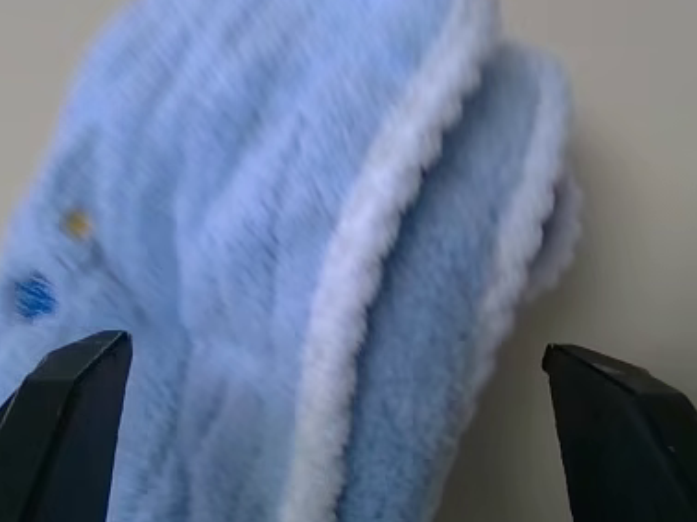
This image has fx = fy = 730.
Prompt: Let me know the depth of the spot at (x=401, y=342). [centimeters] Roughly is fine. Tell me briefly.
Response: Looks like 12 cm.

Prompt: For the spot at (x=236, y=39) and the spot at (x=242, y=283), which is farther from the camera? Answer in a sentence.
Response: The more distant is the spot at (x=236, y=39).

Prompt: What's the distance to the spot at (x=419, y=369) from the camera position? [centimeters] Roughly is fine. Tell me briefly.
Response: 12 cm from the camera.

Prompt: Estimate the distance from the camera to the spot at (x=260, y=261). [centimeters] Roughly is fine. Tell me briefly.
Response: 13 cm, roughly.

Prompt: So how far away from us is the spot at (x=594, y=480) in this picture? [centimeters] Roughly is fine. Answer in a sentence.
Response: Its depth is about 11 cm.

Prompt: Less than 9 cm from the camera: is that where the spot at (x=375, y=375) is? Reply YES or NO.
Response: NO.

